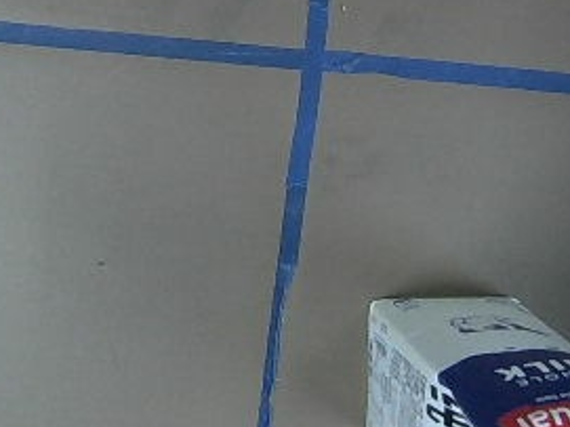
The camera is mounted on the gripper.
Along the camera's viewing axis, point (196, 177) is 47.5 cm out.
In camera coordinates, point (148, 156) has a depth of 47.0 cm.
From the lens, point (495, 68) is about 48.3 cm away.
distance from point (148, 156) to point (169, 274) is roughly 6.0 cm
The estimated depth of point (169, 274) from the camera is 48.3 cm.
